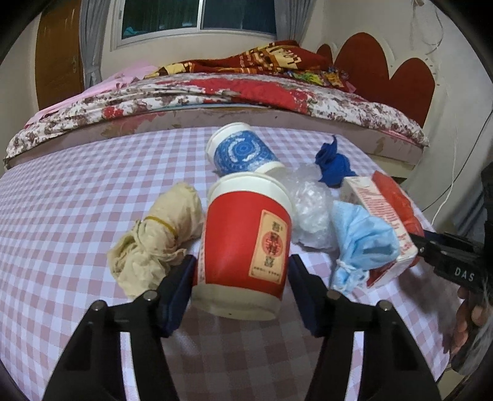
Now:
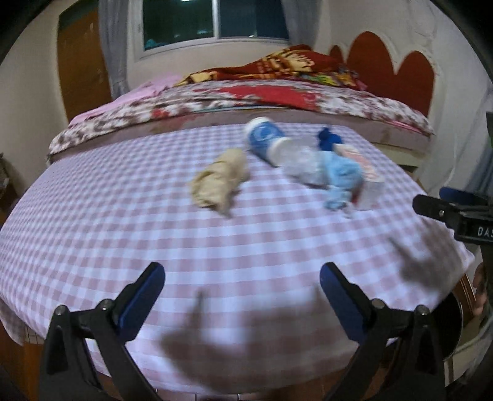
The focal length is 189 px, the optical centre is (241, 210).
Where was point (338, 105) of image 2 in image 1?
[332, 108]
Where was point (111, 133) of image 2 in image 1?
[61, 136]
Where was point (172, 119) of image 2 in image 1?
[127, 119]
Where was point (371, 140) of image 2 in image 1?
[366, 151]
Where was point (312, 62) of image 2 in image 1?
[299, 59]
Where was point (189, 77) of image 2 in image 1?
[163, 68]
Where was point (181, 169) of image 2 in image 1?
[114, 204]
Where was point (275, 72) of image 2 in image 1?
[258, 67]
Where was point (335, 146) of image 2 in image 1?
[347, 181]
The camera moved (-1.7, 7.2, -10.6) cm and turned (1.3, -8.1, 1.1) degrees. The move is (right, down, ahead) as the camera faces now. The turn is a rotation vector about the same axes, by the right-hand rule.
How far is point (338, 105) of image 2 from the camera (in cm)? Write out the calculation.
In image 1: (332, 108)
Lens distortion: too large to triangulate
Estimated depth: about 51.3 cm
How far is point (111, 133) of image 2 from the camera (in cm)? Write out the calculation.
In image 1: (61, 136)
Lens distortion: too large to triangulate
Estimated depth: about 49.0 cm
